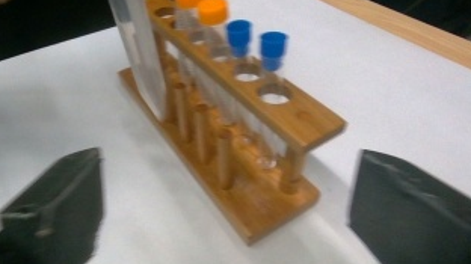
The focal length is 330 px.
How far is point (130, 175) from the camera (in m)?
0.284
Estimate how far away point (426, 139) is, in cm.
29.2
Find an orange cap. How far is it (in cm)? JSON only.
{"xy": [213, 5], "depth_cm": 21.6}
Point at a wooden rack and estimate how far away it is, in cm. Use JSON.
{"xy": [261, 196], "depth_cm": 24.4}
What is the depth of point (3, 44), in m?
1.108
